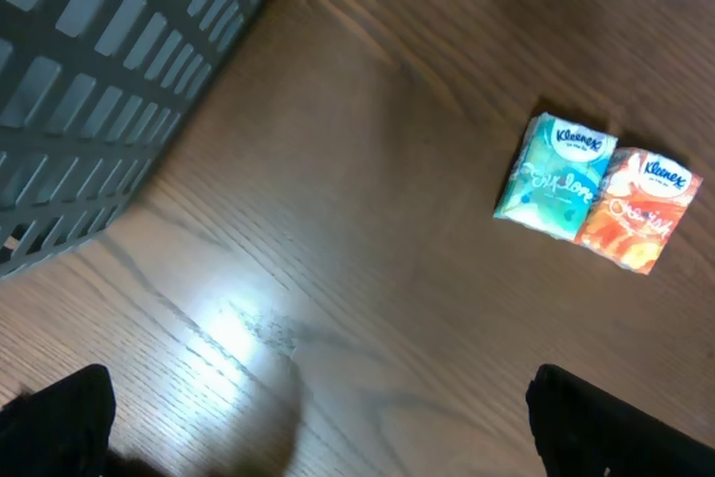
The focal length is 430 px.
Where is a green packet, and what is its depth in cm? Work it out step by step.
Position in the image: (566, 154)
Opposite edges: (537, 229), (574, 124)
Size in the image = √((574 − 537)² + (229 − 124)²) = 111 px
Actual size ≈ 7.2 cm
Distance = focal length × actual size / size in the image = 430 × 7.2 / 111 = 27.9 cm
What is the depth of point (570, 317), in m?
0.321
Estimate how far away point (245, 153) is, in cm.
32.4
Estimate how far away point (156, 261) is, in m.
0.336
